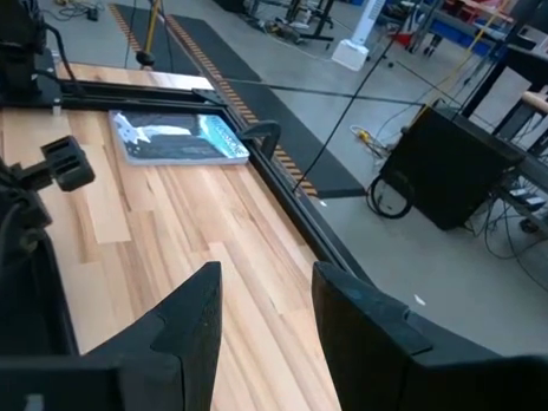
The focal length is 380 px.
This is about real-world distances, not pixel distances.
Straight-line distance, pixel column 93, row 41 to pixel column 546, row 24: 3.1 metres.
The distance of pixel column 6, row 318 from pixel column 501, row 141 is about 2.7 metres.
Of pixel column 77, row 348 and pixel column 285, row 156, the camera is farther from pixel column 285, row 156.
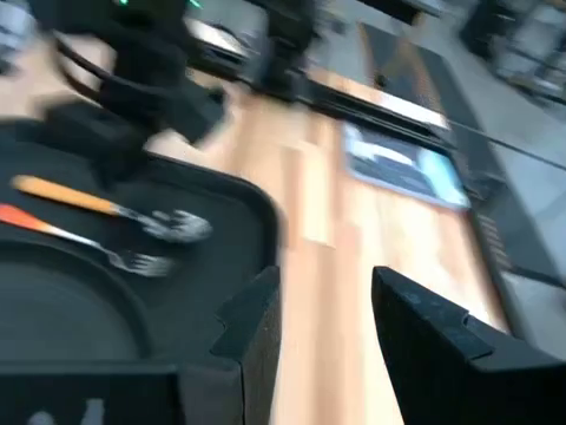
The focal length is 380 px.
Straight-line distance, pixel column 389, row 37 to pixel column 197, row 58: 3.7 metres.
The distance of pixel column 469, row 95 from pixel column 555, row 240 is about 1.8 metres.
Of pixel column 14, row 171 and pixel column 402, row 237, the camera is farther from pixel column 402, row 237.
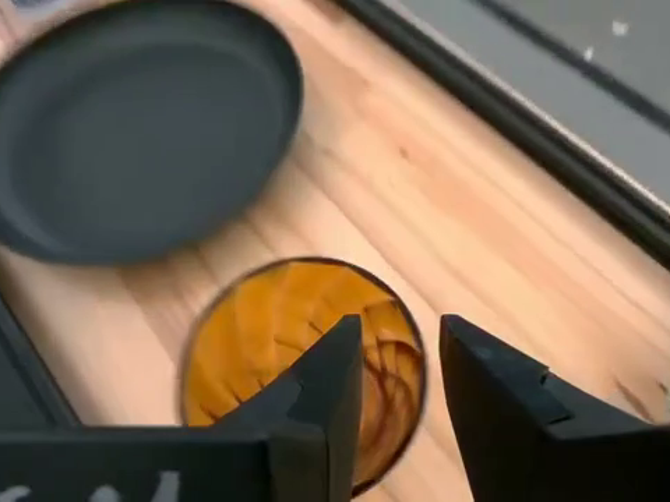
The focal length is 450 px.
Straight-line distance, pixel column 217, row 145 to pixel column 370, row 329: 0.2 metres.
Of pixel column 370, row 329 and pixel column 461, row 180, the camera is farther from pixel column 461, row 180.
